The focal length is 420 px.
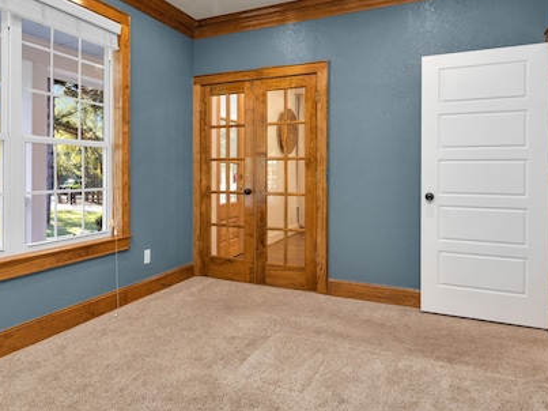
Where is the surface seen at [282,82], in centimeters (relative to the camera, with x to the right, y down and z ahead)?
(7, -124, 421)

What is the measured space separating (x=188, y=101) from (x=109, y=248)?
190cm

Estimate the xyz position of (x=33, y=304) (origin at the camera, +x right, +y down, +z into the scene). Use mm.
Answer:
(-1619, 660, 2712)

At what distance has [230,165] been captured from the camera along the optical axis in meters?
4.50

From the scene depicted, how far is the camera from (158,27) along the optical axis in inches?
154

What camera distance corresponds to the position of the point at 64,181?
5.37 metres

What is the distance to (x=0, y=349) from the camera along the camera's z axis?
2.48 metres

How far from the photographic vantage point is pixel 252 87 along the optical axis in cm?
433

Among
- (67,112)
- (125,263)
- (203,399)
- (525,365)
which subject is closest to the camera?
(203,399)

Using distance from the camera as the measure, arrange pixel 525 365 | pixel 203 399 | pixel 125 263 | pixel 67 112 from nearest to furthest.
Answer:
pixel 203 399
pixel 525 365
pixel 125 263
pixel 67 112

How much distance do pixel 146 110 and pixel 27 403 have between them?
2.56 meters

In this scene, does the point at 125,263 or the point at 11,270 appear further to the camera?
the point at 125,263

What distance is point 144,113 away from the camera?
12.4 ft

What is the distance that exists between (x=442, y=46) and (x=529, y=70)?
27.0 inches

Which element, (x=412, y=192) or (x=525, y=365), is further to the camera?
(x=412, y=192)

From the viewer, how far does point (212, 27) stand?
4.39 meters

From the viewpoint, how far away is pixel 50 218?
659 centimetres

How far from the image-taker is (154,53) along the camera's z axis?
388 centimetres

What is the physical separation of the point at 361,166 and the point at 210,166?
160 cm

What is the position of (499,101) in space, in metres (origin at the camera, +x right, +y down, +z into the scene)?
(1.69, -0.80, 3.36)

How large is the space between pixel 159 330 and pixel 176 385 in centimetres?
83

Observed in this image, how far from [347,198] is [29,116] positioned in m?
4.55

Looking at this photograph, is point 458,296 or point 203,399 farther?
point 458,296
